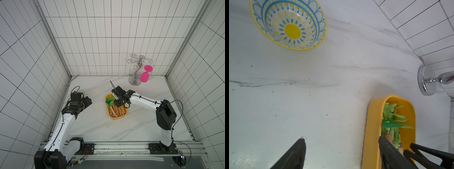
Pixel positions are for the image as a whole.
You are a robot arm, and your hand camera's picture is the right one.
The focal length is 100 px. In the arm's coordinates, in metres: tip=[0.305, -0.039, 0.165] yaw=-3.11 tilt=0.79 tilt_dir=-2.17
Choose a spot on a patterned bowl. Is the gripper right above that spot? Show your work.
Patterned bowl: pixel (287, 25)
Spot straight below the gripper: (305, 118)
Gap right in the image: about -0.048 m
Gap up in the image: about 0.193 m
Image right, in the arm's axes = (cos(yaw), sin(yaw)) = (cos(-3.11), sin(-3.11)) = (-1.000, -0.032)
Image up, in the arm's axes = (-sin(yaw), cos(yaw)) = (0.032, -1.000)
Move = gap right * image right + gap up * image up = -0.048 * (-1.000, -0.032) + 0.193 * (0.032, -1.000) = (0.054, -0.191) m
Target = tip + move = (0.305, -0.039) + (0.054, -0.191) = (0.359, -0.230) m
Length of the move = sqrt(0.054^2 + (-0.191)^2) = 0.198 m
Lined up (within 0.02 m)? 0.198 >= 0.02, so no
